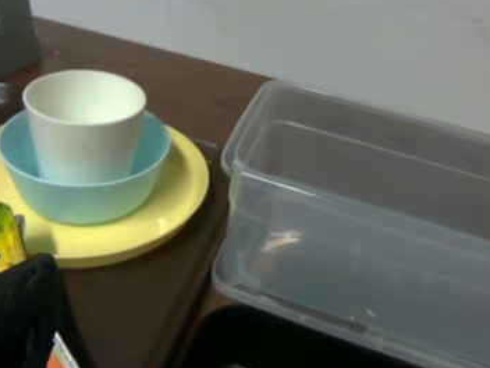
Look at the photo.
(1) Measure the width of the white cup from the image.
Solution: around 7 cm
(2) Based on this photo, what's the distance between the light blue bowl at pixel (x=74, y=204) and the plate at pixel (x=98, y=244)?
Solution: around 3 cm
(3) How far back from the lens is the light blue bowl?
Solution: around 30 cm
